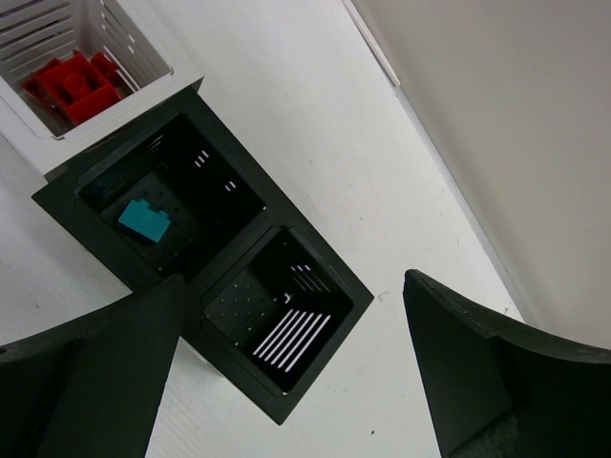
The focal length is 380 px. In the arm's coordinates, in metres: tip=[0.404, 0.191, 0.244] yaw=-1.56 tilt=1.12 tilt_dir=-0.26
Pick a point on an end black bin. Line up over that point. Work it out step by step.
End black bin: at (277, 301)
Spot straight below the gripper: (230, 287)
Gap right in the picture ≈ 0.077 m
Gap up in the picture ≈ -0.010 m
Picture right, in the arm's axes = (cos(yaw), sin(yaw)) = (cos(-1.56), sin(-1.56)) = (0.011, -1.000)
Picture up, in the arm's axes = (-sin(yaw), cos(yaw)) = (1.000, 0.011)
Move = gap right · picture right + gap up · picture up = 0.077 · (0.011, -1.000) + (-0.010) · (1.000, 0.011) = (-0.009, -0.077) m
New position = tip + move = (0.404, 0.191) + (-0.009, -0.077) = (0.395, 0.114) m
Length of the move = √((-0.009)² + (-0.077)²) = 0.078 m
Lined up already (within 0.02 m)? 0.078 ≥ 0.02, so no
